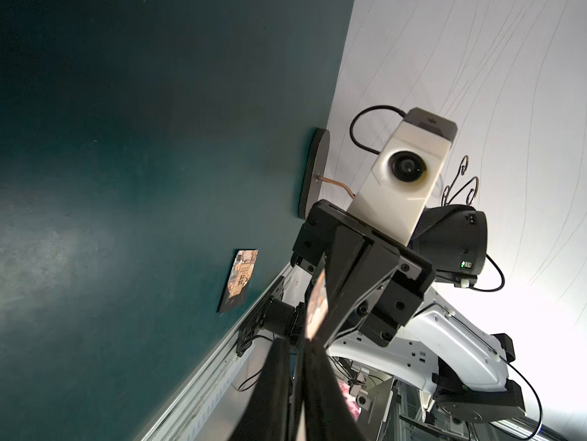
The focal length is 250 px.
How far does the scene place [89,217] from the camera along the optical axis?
0.513ft

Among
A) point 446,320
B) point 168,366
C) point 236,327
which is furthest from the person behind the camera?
point 236,327

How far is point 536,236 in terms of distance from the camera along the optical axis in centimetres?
60.7

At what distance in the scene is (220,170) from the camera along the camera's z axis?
0.881ft

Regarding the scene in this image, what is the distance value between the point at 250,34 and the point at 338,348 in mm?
463

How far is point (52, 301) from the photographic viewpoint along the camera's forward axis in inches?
5.95

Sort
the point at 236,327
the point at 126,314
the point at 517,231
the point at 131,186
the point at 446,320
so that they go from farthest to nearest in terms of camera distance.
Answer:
the point at 517,231 > the point at 236,327 > the point at 446,320 > the point at 126,314 > the point at 131,186

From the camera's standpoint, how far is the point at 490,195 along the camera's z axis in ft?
2.028

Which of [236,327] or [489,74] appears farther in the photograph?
[489,74]

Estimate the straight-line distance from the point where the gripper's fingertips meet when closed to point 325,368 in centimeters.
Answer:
2.1

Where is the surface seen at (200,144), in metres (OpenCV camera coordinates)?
(-0.086, -0.066, 0.229)

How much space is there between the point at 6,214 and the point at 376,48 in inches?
28.94

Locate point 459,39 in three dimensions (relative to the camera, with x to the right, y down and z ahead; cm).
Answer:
(39.2, -40.0, 56.2)

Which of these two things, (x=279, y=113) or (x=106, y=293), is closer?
(x=106, y=293)

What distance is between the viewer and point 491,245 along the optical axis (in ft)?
2.113

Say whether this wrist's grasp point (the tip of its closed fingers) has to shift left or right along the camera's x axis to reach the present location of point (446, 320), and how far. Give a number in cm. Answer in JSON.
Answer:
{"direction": "right", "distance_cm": 20.0}

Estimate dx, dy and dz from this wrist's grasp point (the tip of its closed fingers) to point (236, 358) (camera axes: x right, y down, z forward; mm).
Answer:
(-109, 194, 379)

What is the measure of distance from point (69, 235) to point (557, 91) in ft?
2.824

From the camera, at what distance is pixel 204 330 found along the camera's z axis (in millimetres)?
338

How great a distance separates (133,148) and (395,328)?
23.1cm

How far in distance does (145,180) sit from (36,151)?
6.4 centimetres

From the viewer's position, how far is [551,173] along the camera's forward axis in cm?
56.7

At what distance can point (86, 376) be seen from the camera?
0.619 feet

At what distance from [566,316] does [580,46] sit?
1.963ft

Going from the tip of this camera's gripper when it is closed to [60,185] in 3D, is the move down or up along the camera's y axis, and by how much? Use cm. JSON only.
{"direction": "up", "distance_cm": 6.6}

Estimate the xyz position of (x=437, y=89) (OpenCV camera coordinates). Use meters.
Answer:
(0.361, -0.306, 0.599)

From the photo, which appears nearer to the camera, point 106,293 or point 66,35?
point 66,35
